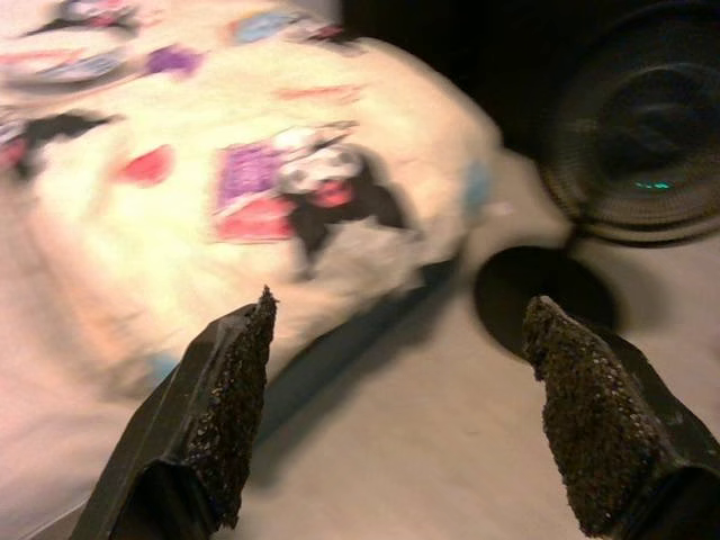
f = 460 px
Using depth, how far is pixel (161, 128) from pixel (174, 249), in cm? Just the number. 26.7
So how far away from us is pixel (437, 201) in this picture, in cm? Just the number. 68.3
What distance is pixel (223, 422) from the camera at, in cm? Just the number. 7.2
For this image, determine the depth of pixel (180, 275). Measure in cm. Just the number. 52.1
